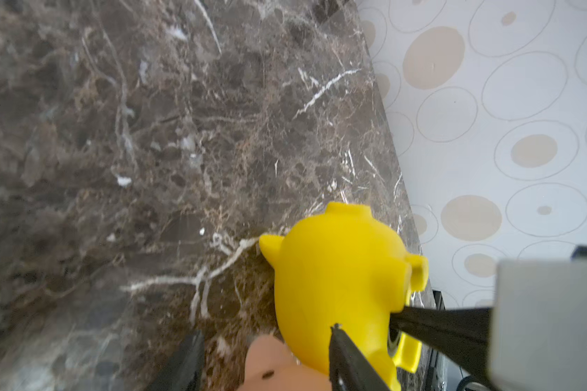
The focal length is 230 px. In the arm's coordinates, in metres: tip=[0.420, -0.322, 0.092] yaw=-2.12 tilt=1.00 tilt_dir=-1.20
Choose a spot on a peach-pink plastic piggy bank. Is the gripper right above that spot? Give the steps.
Peach-pink plastic piggy bank: at (283, 389)
Going straight down, the gripper lands at: (265, 341)
Gap right in the image ≈ 0.032 m
Gap up in the image ≈ -0.030 m
Image right, in the arm's axes = (cos(yaw), sin(yaw)) = (cos(-2.12), sin(-2.12)) = (-0.522, -0.853)
Image up, in the arm's axes = (-sin(yaw), cos(yaw)) = (0.853, -0.522)
Move = gap right × image right + gap up × image up = 0.032 × (-0.522, -0.853) + (-0.030) × (0.853, -0.522) = (-0.042, -0.012) m
Target = tip + move = (0.420, -0.322) + (-0.042, -0.012) = (0.378, -0.334) m
Length of the move = √((-0.042)² + (-0.012)²) = 0.044 m
Lined up (within 0.02 m)? 0.044 ≥ 0.02, so no
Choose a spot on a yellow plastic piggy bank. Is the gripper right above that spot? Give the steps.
Yellow plastic piggy bank: at (349, 275)
Going straight down, the gripper lands at: (265, 341)
Gap right in the image ≈ 0.058 m
Gap up in the image ≈ 0.025 m
Image right, in the arm's axes = (cos(yaw), sin(yaw)) = (cos(-2.12), sin(-2.12)) = (-0.522, -0.853)
Image up, in the arm's axes = (-sin(yaw), cos(yaw)) = (0.853, -0.522)
Move = gap right × image right + gap up × image up = 0.058 × (-0.522, -0.853) + 0.025 × (0.853, -0.522) = (-0.009, -0.063) m
Target = tip + move = (0.420, -0.322) + (-0.009, -0.063) = (0.411, -0.385) m
Length of the move = √((-0.009)² + (-0.063)²) = 0.064 m
Lined up (within 0.02 m)? 0.064 ≥ 0.02, so no
